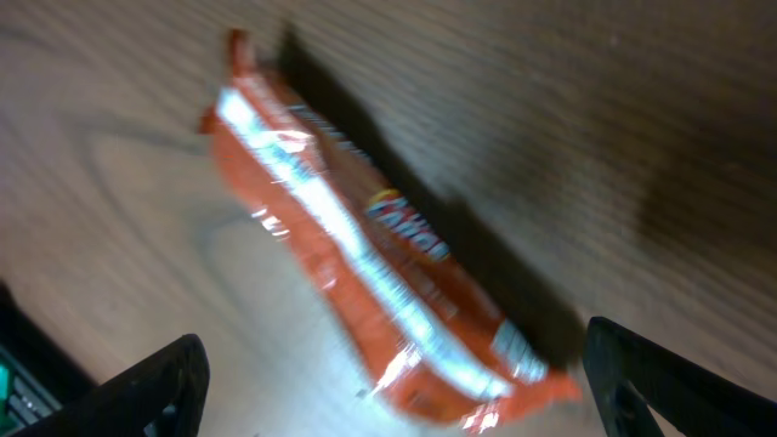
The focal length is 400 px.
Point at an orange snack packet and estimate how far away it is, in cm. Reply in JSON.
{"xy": [457, 370], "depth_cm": 12.0}
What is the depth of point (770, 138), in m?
0.10
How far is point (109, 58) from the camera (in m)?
0.20
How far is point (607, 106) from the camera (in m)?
0.12
